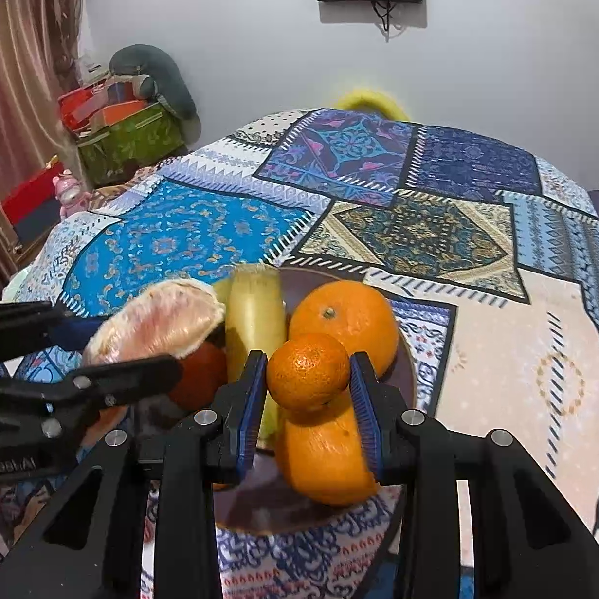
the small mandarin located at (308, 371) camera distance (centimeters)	10.7
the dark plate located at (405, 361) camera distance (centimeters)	18.2
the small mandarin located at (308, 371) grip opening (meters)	0.034
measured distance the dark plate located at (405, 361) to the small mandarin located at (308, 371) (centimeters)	9.9
